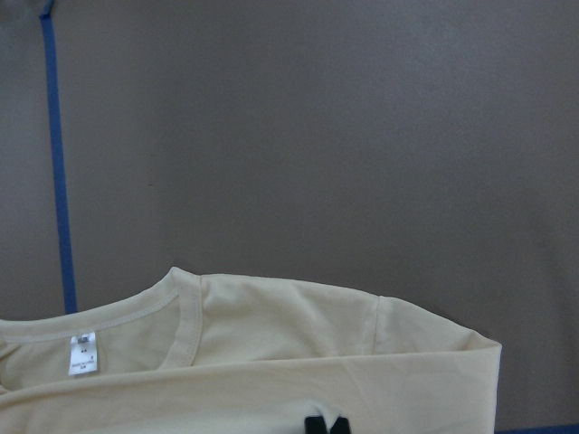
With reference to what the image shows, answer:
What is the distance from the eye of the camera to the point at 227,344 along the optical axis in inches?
10.44

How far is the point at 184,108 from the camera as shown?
298mm

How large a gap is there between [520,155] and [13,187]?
359 millimetres

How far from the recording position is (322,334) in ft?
0.82

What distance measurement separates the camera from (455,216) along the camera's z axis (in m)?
0.25

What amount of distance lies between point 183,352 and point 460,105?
233mm

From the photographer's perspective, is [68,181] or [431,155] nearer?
[431,155]

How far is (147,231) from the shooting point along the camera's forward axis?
292mm

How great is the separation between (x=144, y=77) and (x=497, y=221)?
26.0 centimetres

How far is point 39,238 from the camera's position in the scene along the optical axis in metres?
0.31

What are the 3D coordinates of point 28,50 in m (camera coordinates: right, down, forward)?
(-0.213, -0.134, 0.338)

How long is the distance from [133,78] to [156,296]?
0.16m

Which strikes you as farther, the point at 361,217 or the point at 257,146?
the point at 257,146

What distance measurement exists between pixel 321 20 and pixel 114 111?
0.539 feet

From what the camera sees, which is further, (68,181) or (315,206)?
(68,181)

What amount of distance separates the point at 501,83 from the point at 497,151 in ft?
0.14

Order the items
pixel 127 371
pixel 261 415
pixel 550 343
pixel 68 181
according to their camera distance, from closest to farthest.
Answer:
pixel 261 415 → pixel 550 343 → pixel 127 371 → pixel 68 181

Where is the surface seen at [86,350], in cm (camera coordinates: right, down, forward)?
(-14.1, 9.3, 28.8)

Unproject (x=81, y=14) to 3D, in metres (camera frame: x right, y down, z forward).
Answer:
(-0.165, -0.160, 0.330)

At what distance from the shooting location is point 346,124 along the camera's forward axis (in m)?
0.27

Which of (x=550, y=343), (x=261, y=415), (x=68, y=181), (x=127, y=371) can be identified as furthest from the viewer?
(x=68, y=181)

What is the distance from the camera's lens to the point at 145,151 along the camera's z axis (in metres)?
0.30

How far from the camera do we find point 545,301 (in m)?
0.23
